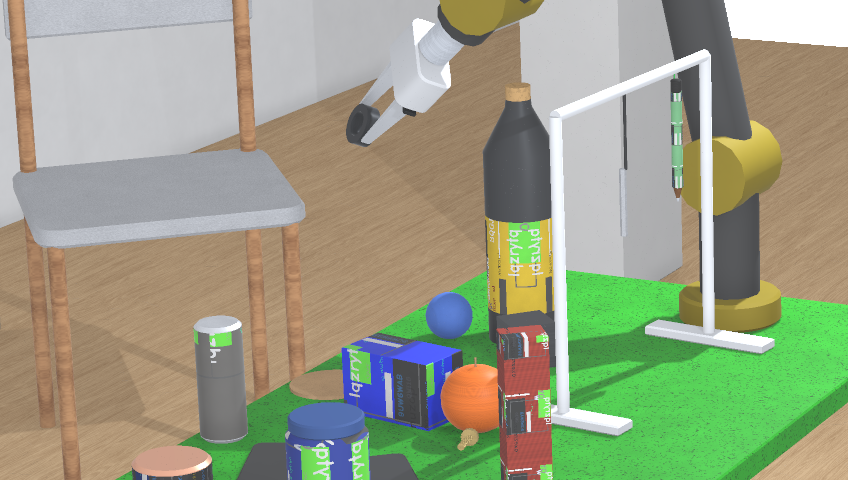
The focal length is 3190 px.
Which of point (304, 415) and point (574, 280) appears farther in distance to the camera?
point (574, 280)

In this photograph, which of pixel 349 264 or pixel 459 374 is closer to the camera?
pixel 459 374

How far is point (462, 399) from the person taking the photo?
11.425 ft

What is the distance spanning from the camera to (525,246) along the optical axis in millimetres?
3766

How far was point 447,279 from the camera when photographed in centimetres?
630.2

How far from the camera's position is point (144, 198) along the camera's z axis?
205.74 inches

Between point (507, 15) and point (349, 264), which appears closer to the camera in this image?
point (507, 15)

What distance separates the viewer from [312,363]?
582.9 cm

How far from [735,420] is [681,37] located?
0.506 m

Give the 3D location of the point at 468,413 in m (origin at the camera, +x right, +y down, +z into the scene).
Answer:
(0.049, 0.190, 3.483)

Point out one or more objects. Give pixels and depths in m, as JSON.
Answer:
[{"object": "coaster", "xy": [319, 385], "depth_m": 3.684}]

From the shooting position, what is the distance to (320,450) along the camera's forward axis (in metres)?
3.195

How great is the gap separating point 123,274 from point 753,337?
283.7 cm

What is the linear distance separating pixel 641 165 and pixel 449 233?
2.106 feet

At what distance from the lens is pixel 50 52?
6.867m

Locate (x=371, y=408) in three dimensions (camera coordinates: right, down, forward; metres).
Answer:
(-0.059, 0.189, 3.576)

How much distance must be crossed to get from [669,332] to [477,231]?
2.823m

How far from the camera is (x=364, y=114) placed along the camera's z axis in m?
4.077
